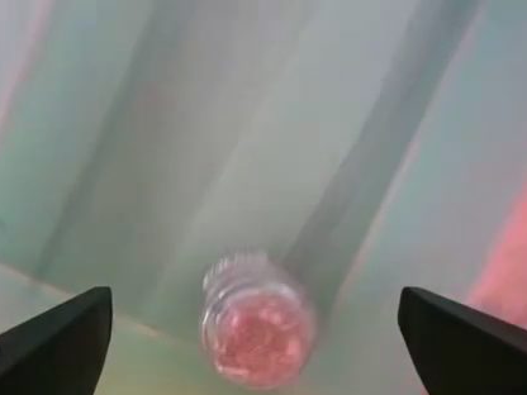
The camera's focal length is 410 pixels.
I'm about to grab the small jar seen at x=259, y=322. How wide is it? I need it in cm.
3.7 cm
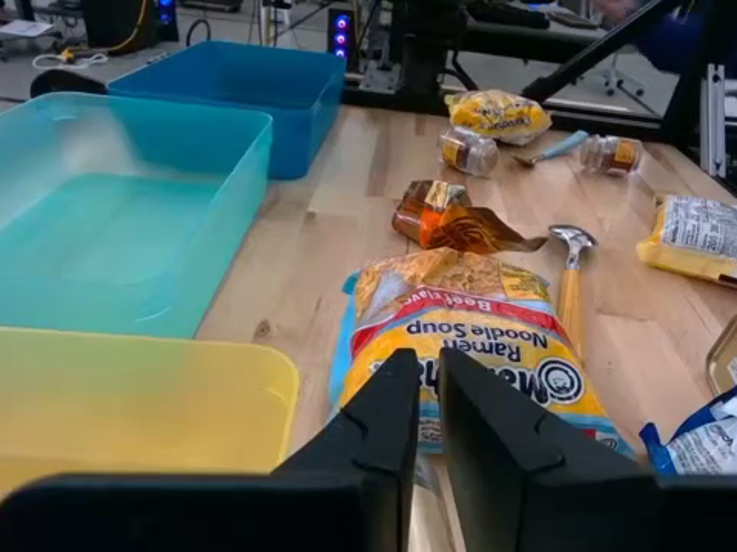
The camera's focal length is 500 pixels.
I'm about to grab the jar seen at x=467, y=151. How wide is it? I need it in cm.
3.9 cm
